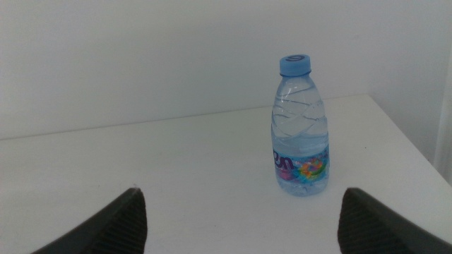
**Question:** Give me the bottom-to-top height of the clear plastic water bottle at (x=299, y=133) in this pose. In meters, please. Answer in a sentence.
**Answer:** It stands 0.163 meters high.

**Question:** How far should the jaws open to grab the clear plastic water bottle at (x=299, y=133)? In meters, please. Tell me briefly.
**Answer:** The clear plastic water bottle at (x=299, y=133): about 0.057 meters.

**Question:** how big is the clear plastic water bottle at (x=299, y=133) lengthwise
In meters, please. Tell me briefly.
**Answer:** Roughly 0.160 meters.

